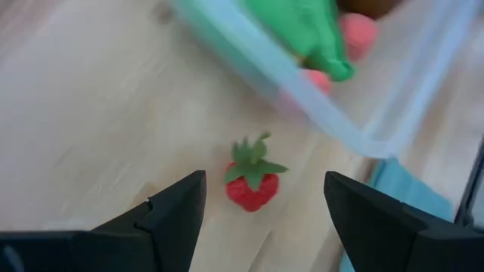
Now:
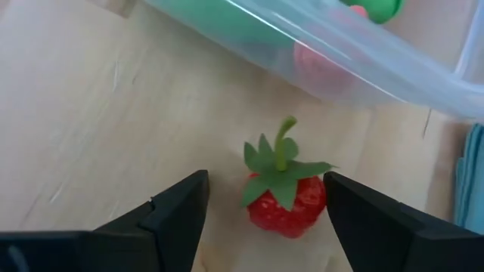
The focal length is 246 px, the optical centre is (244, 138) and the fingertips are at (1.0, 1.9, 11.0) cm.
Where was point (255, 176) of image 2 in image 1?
[234, 165]
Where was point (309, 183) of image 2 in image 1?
[271, 177]
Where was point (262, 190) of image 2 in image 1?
[238, 175]
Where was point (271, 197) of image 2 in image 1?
[244, 181]
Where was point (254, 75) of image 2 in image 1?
[246, 92]
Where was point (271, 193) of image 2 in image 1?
[244, 178]
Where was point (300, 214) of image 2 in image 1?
[260, 196]
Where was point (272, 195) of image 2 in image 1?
[245, 179]
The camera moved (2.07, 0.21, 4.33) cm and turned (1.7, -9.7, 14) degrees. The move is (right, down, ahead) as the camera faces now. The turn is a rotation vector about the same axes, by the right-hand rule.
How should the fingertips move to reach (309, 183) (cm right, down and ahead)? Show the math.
Match in image 1: (271, 177)
Lens distortion: small
Corrected for the turn = (271, 177) rotated by (-1.7, 9.7, -14) degrees = (324, 173)
Parallax in x = 324 - 309 = 15 px
Pixels from centre = 324 - 244 = 80 px
Depth = (focal length * move right - pixels from centre * move ahead) / parallax = (246 * 2.07 - 80 * 4.33) / 15 = (509.22 - 346.4) / 15 = 162.82 / 15 = 10.9 cm
Right of the camera = (x - centre x) * depth / focal length = (309 - 244) * 10.9 / 246 = 2.9 cm
Down from the camera = (y - centre y) * depth / focal length = (183 - 138) * 10.9 / 246 = 2.0 cm
Offset = (right, down, depth) - fingertips = (2.9, 2.0, 10.9) - (1.0, 1.9, 11.0) = (1.9, 0.1, -0.1) cm
Between the fingers? yes
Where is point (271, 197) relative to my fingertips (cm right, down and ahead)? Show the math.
Match in image 1: (244, 181)
Lens distortion: small
Corrected for the turn = (244, 181) rotated by (-1.7, 9.7, -14) degrees = (297, 183)
Parallax in x = 297 - 271 = 26 px
Pixels from centre = 297 - 244 = 53 px
Depth = (focal length * move right - pixels from centre * move ahead) / parallax = (246 * 2.07 - 53 * 4.33) / 26 = (509.22 - 229.49) / 26 = 279.73 / 26 = 10.8 cm
Right of the camera = (x - centre x) * depth / focal length = (271 - 244) * 10.8 / 246 = 1.2 cm
Down from the camera = (y - centre y) * depth / focal length = (197 - 138) * 10.8 / 246 = 2.6 cm
Offset = (right, down, depth) - fingertips = (1.2, 2.6, 10.8) - (1.0, 1.9, 11.0) = (0.2, 0.7, -0.2) cm
Between the fingers? yes
